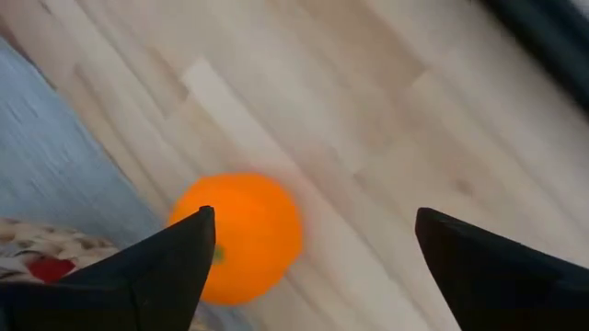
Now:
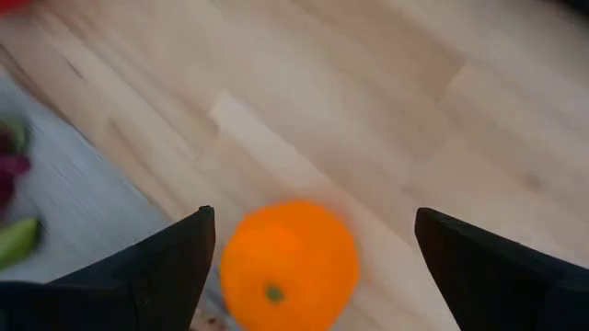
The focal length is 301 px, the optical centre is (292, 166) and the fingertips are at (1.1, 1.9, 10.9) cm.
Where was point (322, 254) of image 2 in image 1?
[269, 222]
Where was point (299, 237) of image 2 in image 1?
[249, 205]
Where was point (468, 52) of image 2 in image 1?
[430, 62]
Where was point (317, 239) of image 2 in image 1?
[266, 209]
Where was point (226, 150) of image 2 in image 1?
[192, 115]
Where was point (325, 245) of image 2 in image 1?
[272, 216]
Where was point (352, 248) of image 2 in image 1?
[299, 224]
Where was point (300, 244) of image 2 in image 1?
[249, 211]
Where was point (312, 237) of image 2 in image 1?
[261, 206]
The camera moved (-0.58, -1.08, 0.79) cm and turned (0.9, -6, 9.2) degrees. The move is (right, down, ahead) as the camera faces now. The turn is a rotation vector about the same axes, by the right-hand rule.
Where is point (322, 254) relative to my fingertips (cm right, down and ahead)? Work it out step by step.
Same point in image 1: (269, 222)
Lens distortion: small
With the camera's turn undone = (269, 222) rotated by (-0.9, 6, -9.2) degrees = (310, 227)
Disparity in y = 227 - 254 = -27 px
Pixels from centre = 227 - 166 = 61 px
Depth = (focal length * move down - pixels from centre * move ahead) / disparity = (301 * (-1.08) - 61 * 0.79) / (-27) = (-325.08 - 48.19) / (-27) = -373.27 / (-27) = 13.8 cm
Right of the camera = (x - centre x) * depth / focal length = (322 - 292) * 13.8 / 301 = 1.4 cm
Down from the camera = (y - centre y) * depth / focal length = (254 - 166) * 13.8 / 301 = 4.0 cm
Offset = (right, down, depth) - fingertips = (1.4, 4.0, 13.8) - (1.1, 1.9, 10.9) = (0.3, 2.1, 2.9) cm
Would the fingertips close on that exact spot? no
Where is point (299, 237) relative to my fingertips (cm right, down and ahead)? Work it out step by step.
Same point in image 1: (249, 205)
Lens distortion: small
With the camera's turn undone = (249, 205) rotated by (-0.9, 6, -9.2) degrees = (288, 213)
Disparity in y = 213 - 237 = -24 px
Pixels from centre = 213 - 166 = 47 px
Depth = (focal length * move down - pixels from centre * move ahead) / disparity = (301 * (-1.08) - 47 * 0.79) / (-24) = (-325.08 - 37.13) / (-24) = -362.21 / (-24) = 15.1 cm
Right of the camera = (x - centre x) * depth / focal length = (299 - 292) * 15.1 / 301 = 0.4 cm
Down from the camera = (y - centre y) * depth / focal length = (237 - 166) * 15.1 / 301 = 3.6 cm
Offset = (right, down, depth) - fingertips = (0.4, 3.6, 15.1) - (1.1, 1.9, 10.9) = (-0.7, 1.7, 4.2) cm
Would the fingertips close on that exact spot? no
